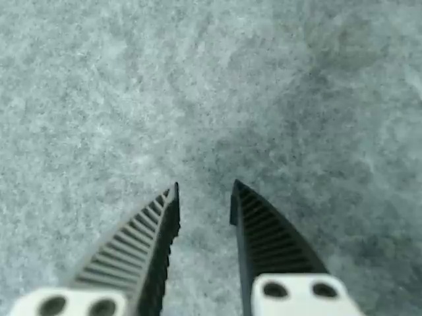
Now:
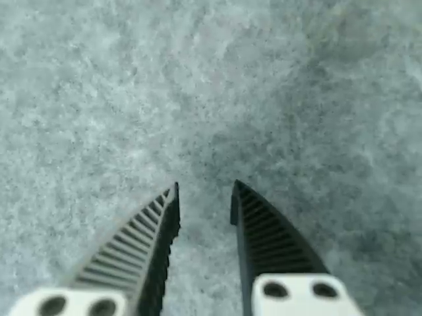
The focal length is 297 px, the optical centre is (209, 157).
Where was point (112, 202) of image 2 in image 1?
[117, 207]
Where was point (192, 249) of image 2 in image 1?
[196, 254]
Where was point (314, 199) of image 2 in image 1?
[316, 204]
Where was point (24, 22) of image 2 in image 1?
[33, 31]
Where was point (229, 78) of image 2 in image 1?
[233, 85]
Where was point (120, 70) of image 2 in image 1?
[127, 78]
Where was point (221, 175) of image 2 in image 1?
[225, 181]
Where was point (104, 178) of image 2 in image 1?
[109, 182]
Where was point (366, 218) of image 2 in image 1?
[367, 223]
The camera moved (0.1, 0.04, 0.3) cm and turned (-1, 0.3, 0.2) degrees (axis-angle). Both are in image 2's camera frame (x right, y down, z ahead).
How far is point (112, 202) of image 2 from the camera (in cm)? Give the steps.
In image 1: (117, 207)
Lens distortion: small
Without the rotation = (117, 207) rotated by (1, -0.3, -0.2) degrees = (116, 202)
Parallax in x = 116 - 112 = 4 px, too small to triangulate
Estimated depth ≈ 15.2 cm
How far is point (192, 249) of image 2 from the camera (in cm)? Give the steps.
In image 1: (196, 254)
Lens distortion: small
Without the rotation = (196, 254) rotated by (1, -0.3, -0.2) degrees = (195, 248)
Parallax in x = 195 - 192 = 3 px, too small to triangulate
Estimated depth ≈ 14.1 cm
